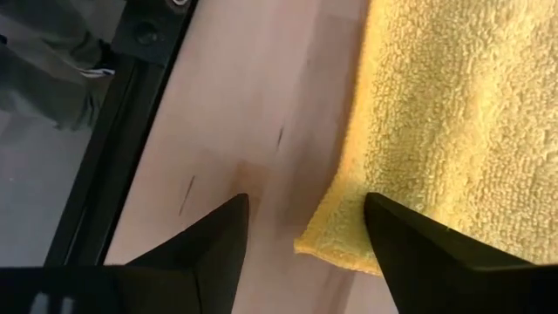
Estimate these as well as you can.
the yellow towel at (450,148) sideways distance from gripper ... Right 50 millimeters.
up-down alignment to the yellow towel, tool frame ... Up 23 millimeters.
